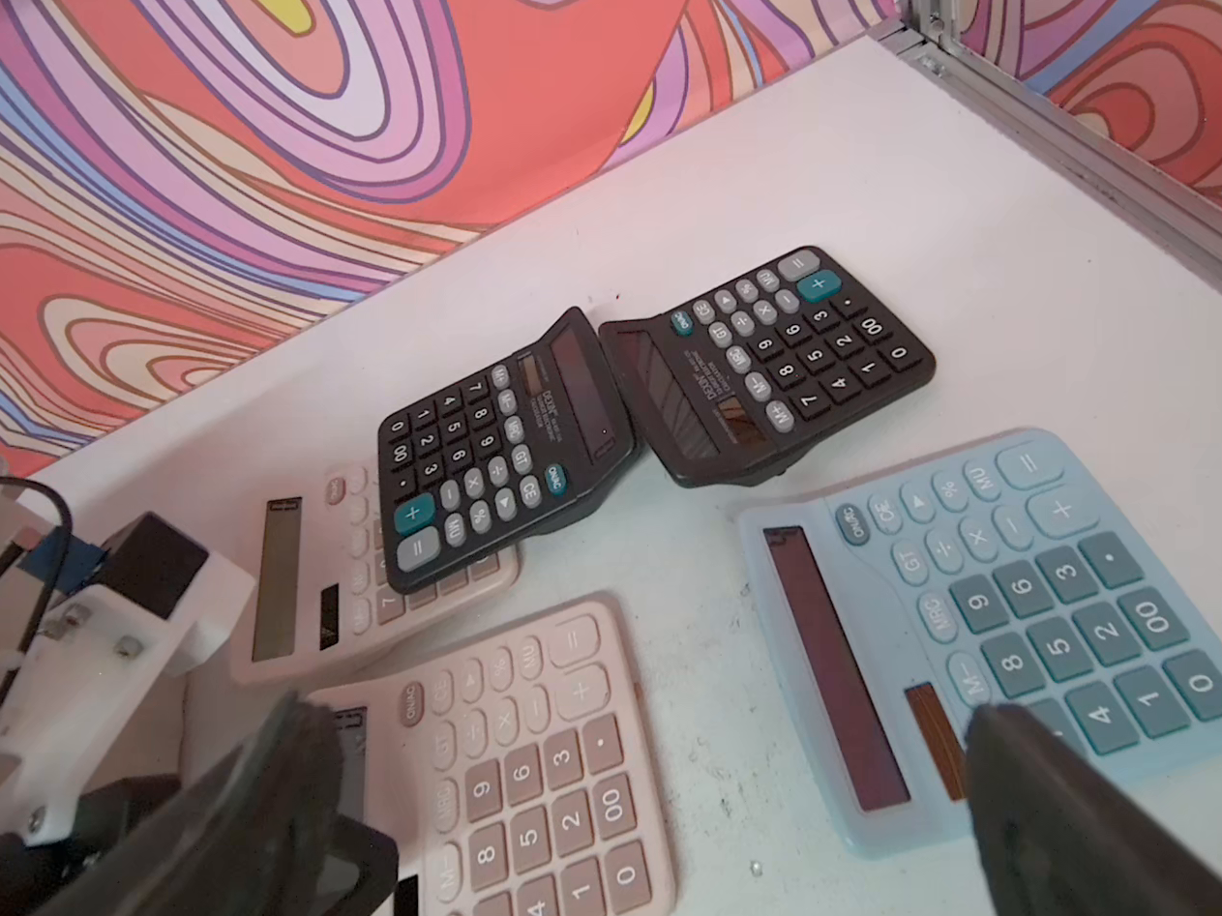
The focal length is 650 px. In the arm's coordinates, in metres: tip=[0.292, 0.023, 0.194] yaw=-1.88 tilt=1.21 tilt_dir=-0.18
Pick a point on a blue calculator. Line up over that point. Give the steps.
Blue calculator: pixel (1023, 616)
Where the gripper would land: (837, 888)
Error right in the image ≈ 0.083 m
Error up in the image ≈ 0.073 m
Image right, in the arm's axes = (cos(yaw), sin(yaw)) = (cos(-1.88), sin(-1.88)) = (-0.304, -0.953)
Image up, in the arm's axes = (-sin(yaw), cos(yaw)) = (0.953, -0.304)
Move = error right · image right + error up · image up = 0.083 · (-0.304, -0.953) + 0.073 · (0.953, -0.304) = (0.044, -0.101) m
Target = tip + move = (0.292, 0.023) + (0.044, -0.101) = (0.336, -0.078) m
Length of the move = √(0.044² + (-0.101)²) = 0.110 m
Lined up already (within 0.02 m)? 0.110 ≥ 0.02, so no
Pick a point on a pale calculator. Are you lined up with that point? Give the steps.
Pale calculator: pixel (299, 588)
Where the gripper would land: (837, 888)
Error right in the image ≈ -0.273 m
Error up in the image ≈ 0.129 m
Image right, in the arm's axes = (cos(yaw), sin(yaw)) = (cos(-1.88), sin(-1.88)) = (-0.304, -0.953)
Image up, in the arm's axes = (-sin(yaw), cos(yaw)) = (0.953, -0.304)
Move = error right · image right + error up · image up = -0.273 · (-0.304, -0.953) + 0.129 · (0.953, -0.304) = (0.206, 0.221) m
Target = tip + move = (0.292, 0.023) + (0.206, 0.221) = (0.498, 0.244) m
Length of the move = √(0.206² + 0.221²) = 0.302 m
Lined up (within 0.02 m)? 0.302 ≥ 0.02, so no
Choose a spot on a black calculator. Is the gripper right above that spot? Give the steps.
Black calculator: pixel (505, 455)
Where the gripper would land: (837, 888)
Error right in the image ≈ -0.152 m
Error up in the image ≈ 0.186 m
Image right, in the arm's axes = (cos(yaw), sin(yaw)) = (cos(-1.88), sin(-1.88)) = (-0.304, -0.953)
Image up, in the arm's axes = (-sin(yaw), cos(yaw)) = (0.953, -0.304)
Move = error right · image right + error up · image up = -0.152 · (-0.304, -0.953) + 0.186 · (0.953, -0.304) = (0.223, 0.088) m
Target = tip + move = (0.292, 0.023) + (0.223, 0.088) = (0.515, 0.111) m
Length of the move = √(0.223² + 0.088²) = 0.240 m
Lined up (within 0.02 m)? 0.240 ≥ 0.02, so no
